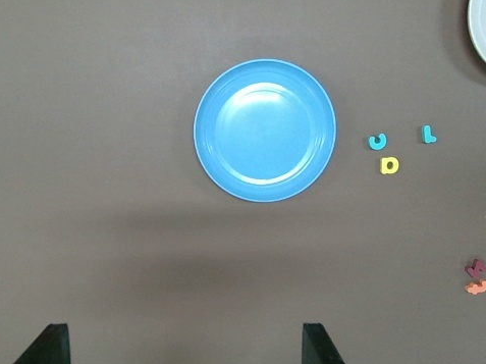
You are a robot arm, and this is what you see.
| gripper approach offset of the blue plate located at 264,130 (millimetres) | 412 |
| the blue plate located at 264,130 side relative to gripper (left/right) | right |
